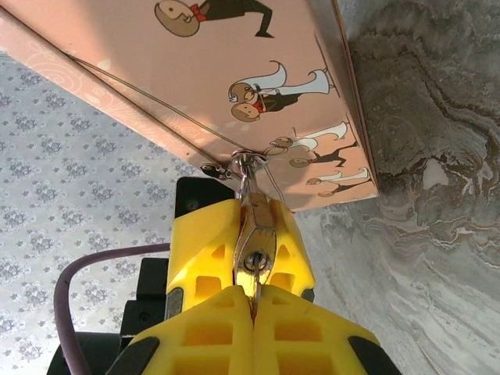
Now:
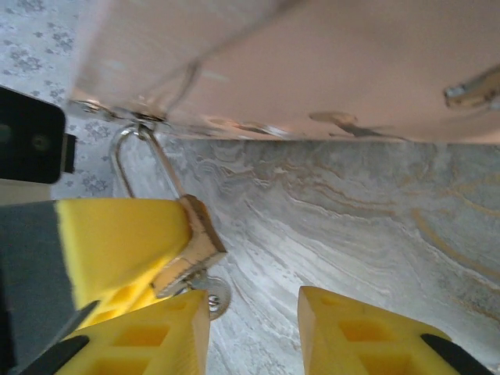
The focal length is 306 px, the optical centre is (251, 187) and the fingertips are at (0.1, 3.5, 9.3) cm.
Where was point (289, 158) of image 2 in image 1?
[473, 217]
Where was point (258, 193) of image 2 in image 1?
[440, 255]
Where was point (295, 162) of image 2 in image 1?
[482, 221]
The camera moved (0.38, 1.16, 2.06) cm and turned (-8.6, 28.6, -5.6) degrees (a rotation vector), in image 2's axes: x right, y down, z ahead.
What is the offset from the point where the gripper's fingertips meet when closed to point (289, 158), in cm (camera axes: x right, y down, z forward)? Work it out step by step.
In image 1: (473, 217)
Lens distortion: small
Corrected for the turn = (473, 217) rotated by (8.6, -28.6, 5.6) degrees = (289, 180)
Parallax in y = 180 − 158 = 22 px
Pixels from centre = 180 − 187 = -7 px
Depth = (focal length × move down − pixels from centre × move ahead) ÷ parallax = (306 × 1.16 − (-7) × 2.06) ÷ 22 = (354.96 − (-14.42)) ÷ 22 = 369.38 ÷ 22 = 16.8 cm
Right of the camera = (x − centre x) × depth ÷ focal length = (289 − 251) × 16.8 ÷ 306 = 2.1 cm
Down from the camera = (y − centre y) × depth ÷ focal length = (158 − 187) × 16.8 ÷ 306 = -1.6 cm
From the fingertips = (right, down, depth) − fingertips = (2.1, -1.6, 16.8) − (0.1, 3.5, 9.3) = (2.0, -5.1, 7.5) cm
Between the fingers? no
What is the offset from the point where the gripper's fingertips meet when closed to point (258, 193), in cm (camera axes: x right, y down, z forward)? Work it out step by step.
In image 1: (440, 255)
Lens distortion: small, but the shift is too small to rely on once the turn is undone
Estimated depth ≈ 18.5 cm
Right of the camera = (x − centre x) × depth ÷ focal length = (258 − 251) × 18.5 ÷ 306 = 0.4 cm
Down from the camera = (y − centre y) × depth ÷ focal length = (193 − 187) × 18.5 ÷ 306 = 0.4 cm
From the fingertips = (right, down, depth) − fingertips = (0.4, 0.4, 18.5) − (0.1, 3.5, 9.3) = (0.3, -3.1, 9.2) cm
Between the fingers? no
